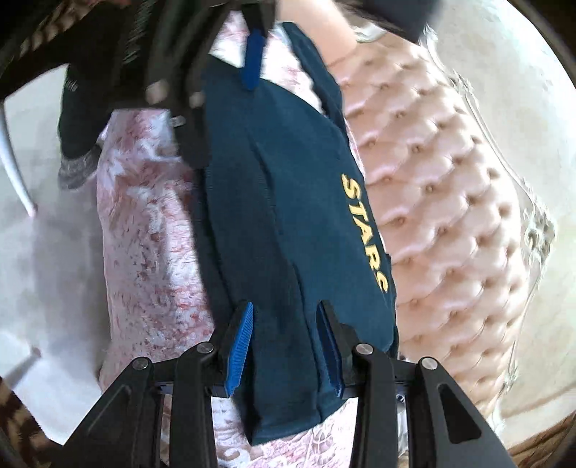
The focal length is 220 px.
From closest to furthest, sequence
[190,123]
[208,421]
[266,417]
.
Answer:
[208,421] → [190,123] → [266,417]

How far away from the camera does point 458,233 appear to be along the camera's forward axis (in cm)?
52.6

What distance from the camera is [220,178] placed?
0.132 meters

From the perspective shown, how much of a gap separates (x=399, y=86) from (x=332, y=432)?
89.9cm

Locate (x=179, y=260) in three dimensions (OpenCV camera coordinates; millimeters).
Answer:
(-60, 14, 113)

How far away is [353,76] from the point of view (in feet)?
2.125

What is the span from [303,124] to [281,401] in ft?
0.838

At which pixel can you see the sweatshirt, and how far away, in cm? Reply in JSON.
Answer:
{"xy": [287, 215], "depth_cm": 15.7}

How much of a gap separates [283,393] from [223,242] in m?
0.099

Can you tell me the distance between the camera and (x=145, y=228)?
0.118 metres

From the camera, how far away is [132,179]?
0.434 feet

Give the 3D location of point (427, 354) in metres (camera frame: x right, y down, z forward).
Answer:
(0.469, 0.393, 0.554)

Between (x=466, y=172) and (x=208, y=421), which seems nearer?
(x=208, y=421)

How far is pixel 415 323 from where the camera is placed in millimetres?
586

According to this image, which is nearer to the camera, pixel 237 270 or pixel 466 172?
pixel 237 270

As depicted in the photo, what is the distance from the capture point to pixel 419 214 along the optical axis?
0.583 metres

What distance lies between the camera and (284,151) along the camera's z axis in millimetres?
183
